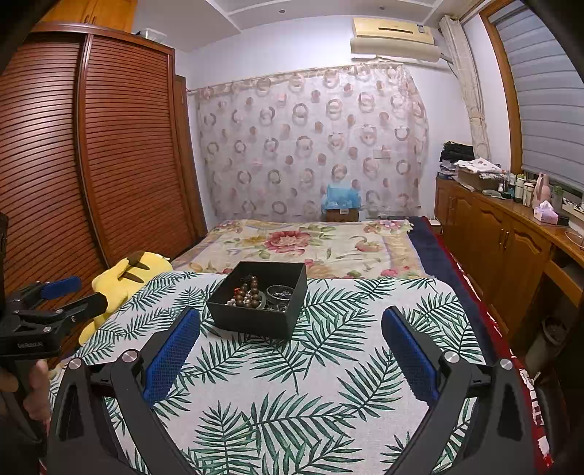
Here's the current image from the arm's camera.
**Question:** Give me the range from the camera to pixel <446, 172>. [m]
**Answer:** 1.660 metres.

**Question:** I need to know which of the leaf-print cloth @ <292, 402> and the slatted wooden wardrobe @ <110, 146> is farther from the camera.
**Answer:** The slatted wooden wardrobe.

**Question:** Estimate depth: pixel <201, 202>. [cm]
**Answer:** 229.0 centimetres.

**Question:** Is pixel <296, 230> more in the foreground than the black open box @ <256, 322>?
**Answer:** Nope.

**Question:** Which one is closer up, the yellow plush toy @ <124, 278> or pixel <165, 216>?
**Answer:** The yellow plush toy @ <124, 278>.

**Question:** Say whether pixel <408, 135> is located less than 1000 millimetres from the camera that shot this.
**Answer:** Nope.

